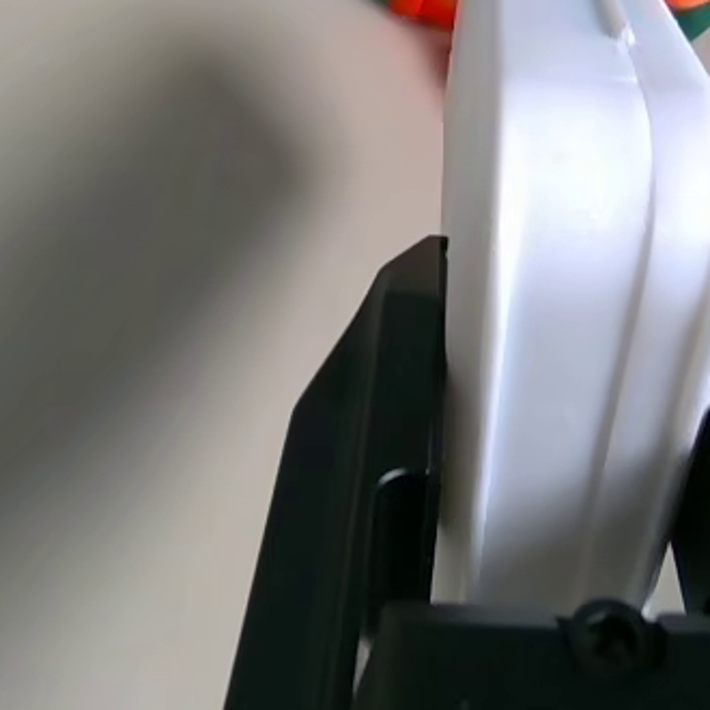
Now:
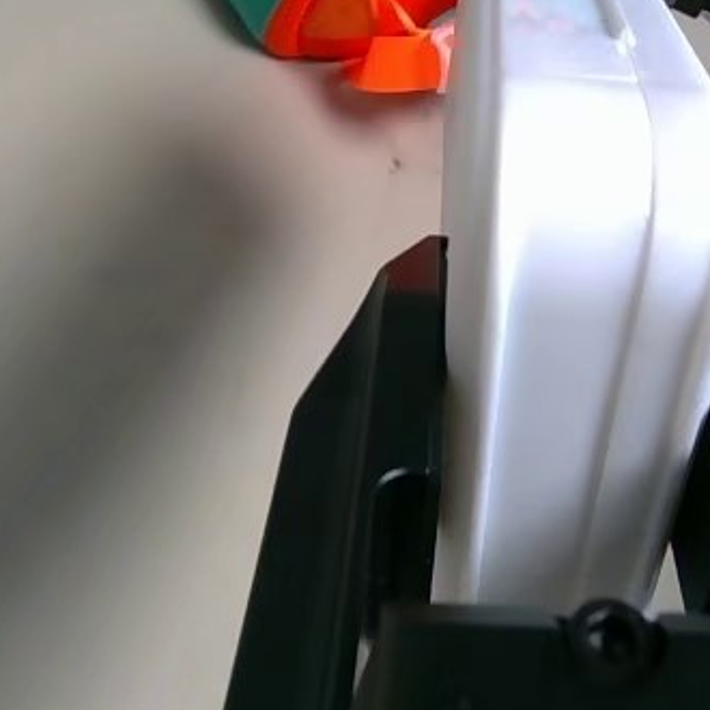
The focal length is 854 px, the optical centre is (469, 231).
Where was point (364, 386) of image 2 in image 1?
on the gripper
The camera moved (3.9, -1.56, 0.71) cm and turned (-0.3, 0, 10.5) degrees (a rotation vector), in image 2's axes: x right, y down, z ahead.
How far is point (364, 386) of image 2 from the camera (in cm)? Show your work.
Same point in image 1: it moves with the camera, so can't triangulate
Depth by eye ≈ 9.2 cm
